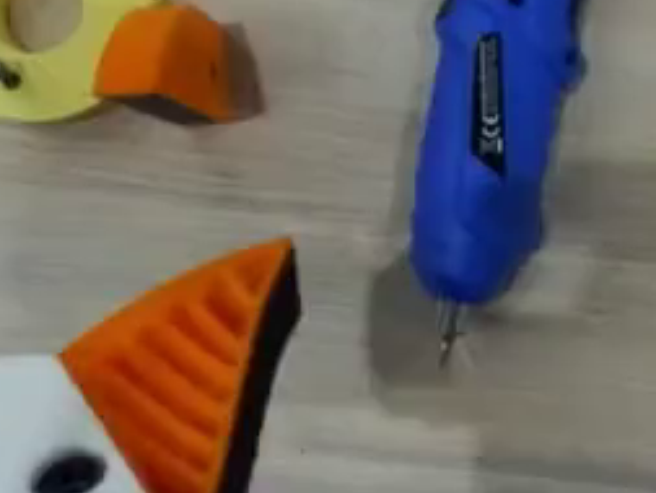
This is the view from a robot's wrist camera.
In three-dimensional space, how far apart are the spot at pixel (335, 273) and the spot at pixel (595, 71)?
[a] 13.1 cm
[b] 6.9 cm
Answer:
a
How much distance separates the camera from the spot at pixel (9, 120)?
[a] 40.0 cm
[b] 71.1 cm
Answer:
a
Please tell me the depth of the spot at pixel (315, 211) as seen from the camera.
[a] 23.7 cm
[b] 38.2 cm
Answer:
b
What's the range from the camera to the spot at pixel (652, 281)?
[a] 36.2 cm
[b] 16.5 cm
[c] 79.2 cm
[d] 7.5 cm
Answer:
a
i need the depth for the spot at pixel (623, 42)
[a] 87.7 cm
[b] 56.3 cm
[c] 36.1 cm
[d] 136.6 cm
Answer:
c
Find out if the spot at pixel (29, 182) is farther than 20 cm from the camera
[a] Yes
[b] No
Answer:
a
